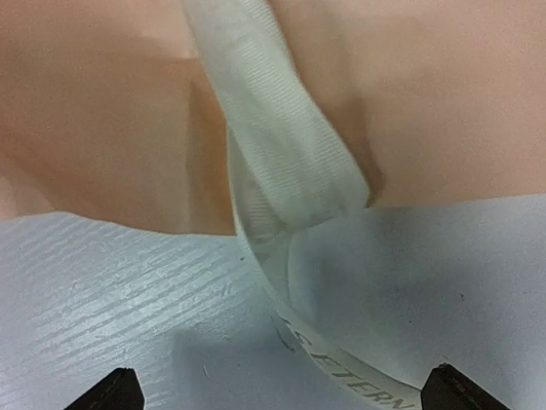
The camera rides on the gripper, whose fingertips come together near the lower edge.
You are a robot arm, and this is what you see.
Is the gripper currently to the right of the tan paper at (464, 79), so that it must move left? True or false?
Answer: false
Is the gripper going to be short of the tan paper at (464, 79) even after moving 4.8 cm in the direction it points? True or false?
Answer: true
